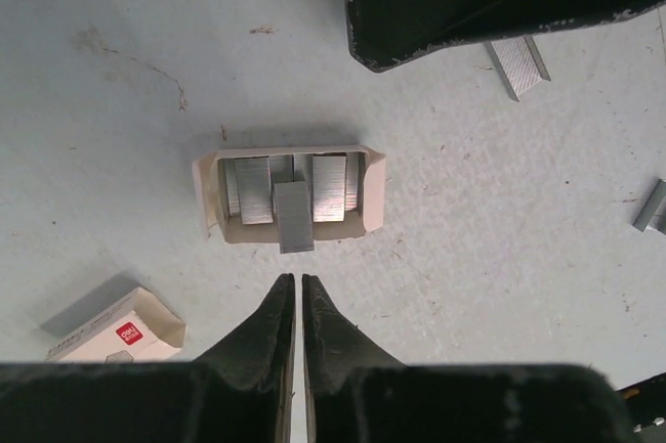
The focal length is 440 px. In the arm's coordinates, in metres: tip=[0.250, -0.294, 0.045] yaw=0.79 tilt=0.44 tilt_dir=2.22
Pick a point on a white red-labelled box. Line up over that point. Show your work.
White red-labelled box: at (135, 334)
Spot straight below the gripper: (294, 252)
Gap right in the picture ≈ -0.064 m
Gap up in the picture ≈ -0.032 m
Picture right, in the arm's axes = (cos(yaw), sin(yaw)) = (cos(0.79), sin(0.79)) = (0.704, 0.710)
Picture up, in the arm's axes = (-sin(yaw), cos(yaw)) = (-0.710, 0.704)
Move = gap right × picture right + gap up × picture up = -0.064 × (0.704, 0.710) + (-0.032) × (-0.710, 0.704) = (-0.022, -0.068) m
New position = tip + move = (0.250, -0.294) + (-0.022, -0.068) = (0.228, -0.362) m
Length of the move = √((-0.022)² + (-0.068)²) = 0.071 m
Lined up before the move (within 0.02 m)? 0.071 ≥ 0.02, so no
